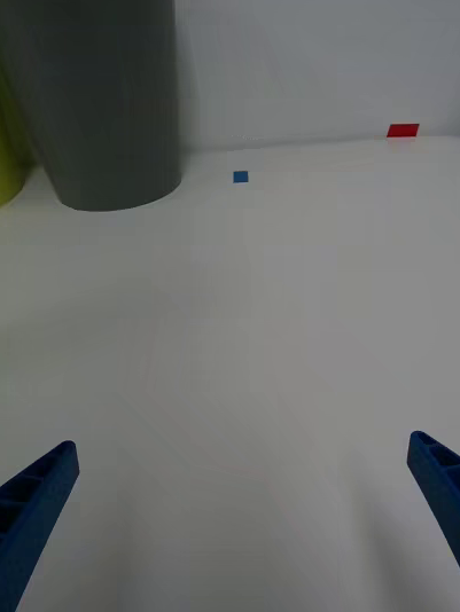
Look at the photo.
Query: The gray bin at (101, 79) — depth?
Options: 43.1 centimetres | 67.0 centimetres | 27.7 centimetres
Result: 43.1 centimetres
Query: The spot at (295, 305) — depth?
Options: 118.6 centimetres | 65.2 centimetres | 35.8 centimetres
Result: 35.8 centimetres
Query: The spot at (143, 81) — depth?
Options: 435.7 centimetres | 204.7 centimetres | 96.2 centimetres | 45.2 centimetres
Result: 45.2 centimetres
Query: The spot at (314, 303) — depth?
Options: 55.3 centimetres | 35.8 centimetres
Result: 35.8 centimetres
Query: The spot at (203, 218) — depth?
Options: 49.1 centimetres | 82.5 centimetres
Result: 49.1 centimetres
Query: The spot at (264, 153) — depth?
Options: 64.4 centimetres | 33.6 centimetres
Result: 64.4 centimetres
